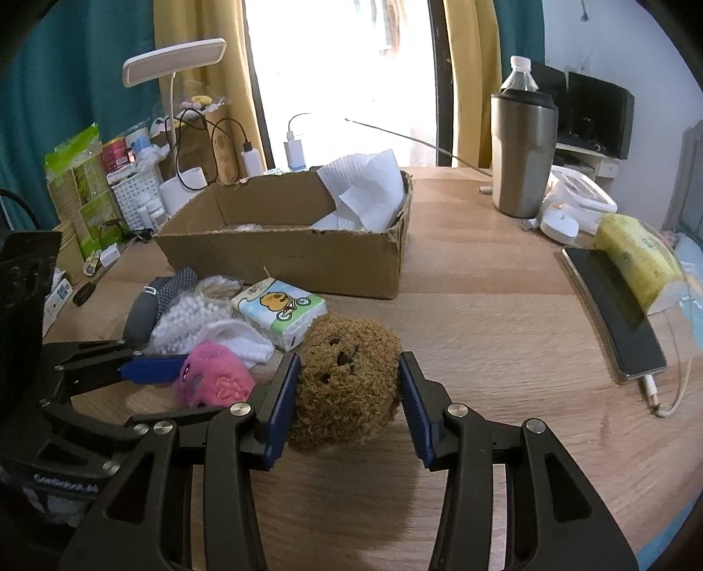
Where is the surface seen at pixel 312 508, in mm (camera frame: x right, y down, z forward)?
(-19, 120, 110)

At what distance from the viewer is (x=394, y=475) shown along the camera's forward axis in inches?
4.75

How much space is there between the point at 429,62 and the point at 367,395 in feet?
4.638

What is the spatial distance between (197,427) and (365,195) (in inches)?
9.28

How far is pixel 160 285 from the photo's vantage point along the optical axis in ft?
0.726

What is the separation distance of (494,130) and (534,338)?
250 mm

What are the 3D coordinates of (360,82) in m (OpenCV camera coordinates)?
(0.089, -1.361, 1.421)

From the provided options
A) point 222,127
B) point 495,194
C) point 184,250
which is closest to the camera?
point 184,250

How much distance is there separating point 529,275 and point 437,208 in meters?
0.156

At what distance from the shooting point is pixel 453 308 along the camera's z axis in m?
0.205

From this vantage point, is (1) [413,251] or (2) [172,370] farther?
(1) [413,251]

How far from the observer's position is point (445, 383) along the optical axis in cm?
15.9

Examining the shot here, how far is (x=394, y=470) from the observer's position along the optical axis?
123 mm

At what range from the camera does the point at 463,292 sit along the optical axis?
21.6 cm

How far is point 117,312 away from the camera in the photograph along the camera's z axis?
25.4 cm

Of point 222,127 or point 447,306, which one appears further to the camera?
point 222,127

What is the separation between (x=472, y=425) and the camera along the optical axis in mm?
68

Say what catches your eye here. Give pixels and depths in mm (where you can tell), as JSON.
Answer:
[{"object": "phone", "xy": [615, 303]}, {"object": "yellow pack", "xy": [637, 259]}, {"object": "tissue pack", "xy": [281, 310], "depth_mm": 187}, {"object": "brown curly plush", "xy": [347, 380], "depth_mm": 103}, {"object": "desk lamp", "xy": [172, 66]}, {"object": "open cardboard box", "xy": [286, 251], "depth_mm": 203}]
